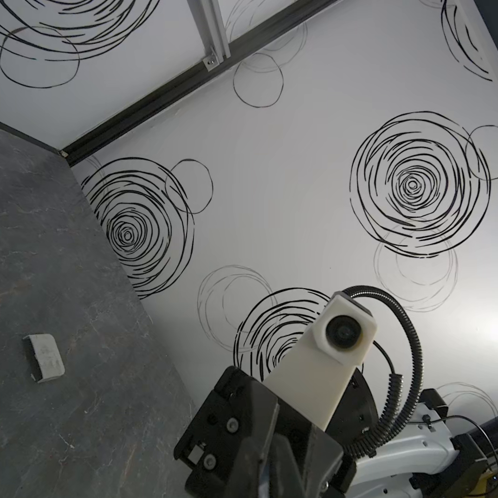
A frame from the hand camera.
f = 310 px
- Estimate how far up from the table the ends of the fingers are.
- 28.5 centimetres
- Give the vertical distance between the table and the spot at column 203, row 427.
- 22.6 centimetres
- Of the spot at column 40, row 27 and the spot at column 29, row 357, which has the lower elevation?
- the spot at column 29, row 357
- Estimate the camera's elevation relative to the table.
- 31.6 centimetres
